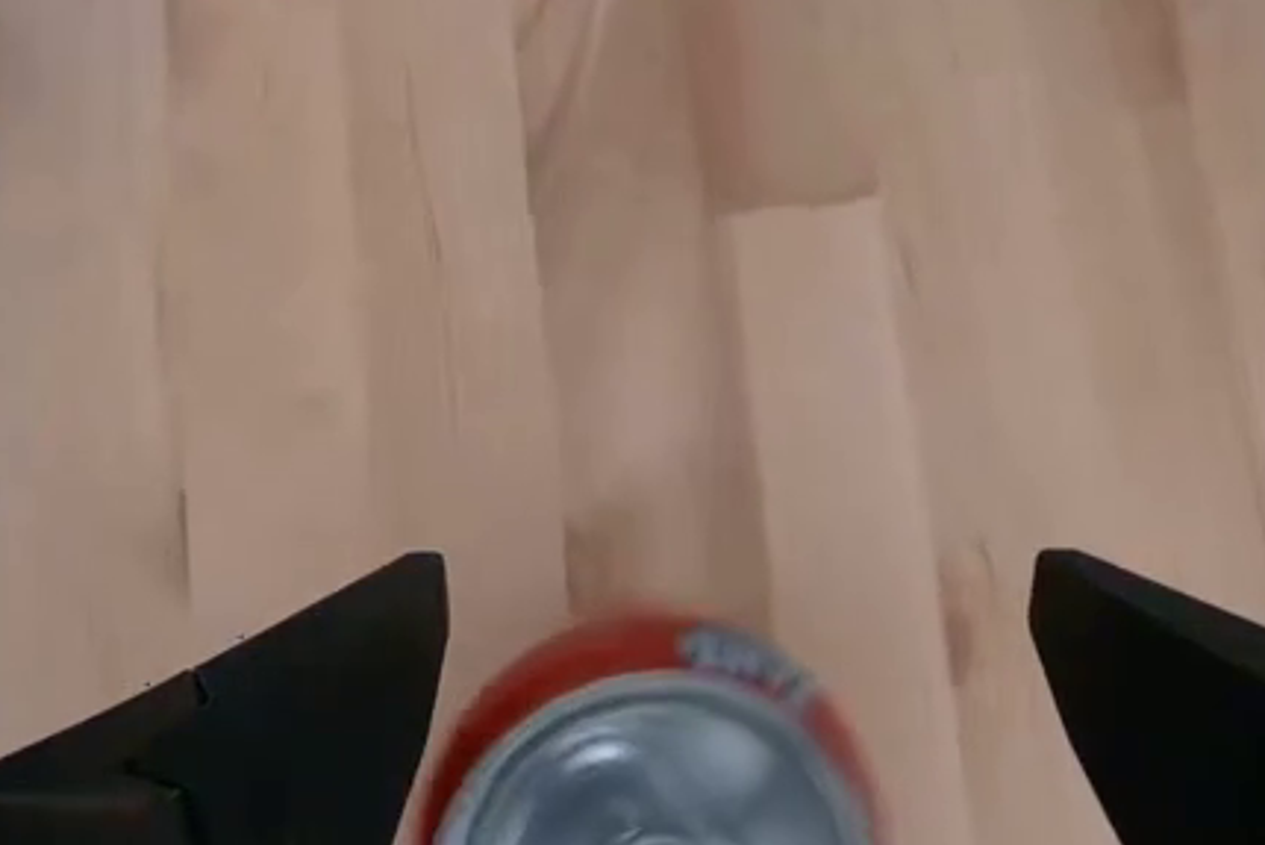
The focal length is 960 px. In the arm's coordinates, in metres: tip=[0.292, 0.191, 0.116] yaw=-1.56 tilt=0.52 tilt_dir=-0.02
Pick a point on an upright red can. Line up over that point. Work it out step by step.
Upright red can: pixel (645, 805)
Going straight down, the gripper lands at: (693, 581)
Offset right in the picture ≈ -0.012 m
Offset up in the picture ≈ -0.026 m
Picture right, in the arm's axes = (cos(yaw), sin(yaw)) = (cos(-1.56), sin(-1.56)) = (0.011, -1.000)
Picture up, in the arm's axes = (-sin(yaw), cos(yaw)) = (1.000, 0.011)
Move = offset right × picture right + offset up × picture up = -0.012 × (0.011, -1.000) + (-0.026) × (1.000, 0.011) = (-0.026, 0.012) m
Target = tip + move = (0.292, 0.191) + (-0.026, 0.012) = (0.266, 0.203) m
Distance to move = √((-0.026)² + 0.012²) = 0.029 m
Already lined up (within 0.02 m)? 0.029 ≥ 0.02, so no
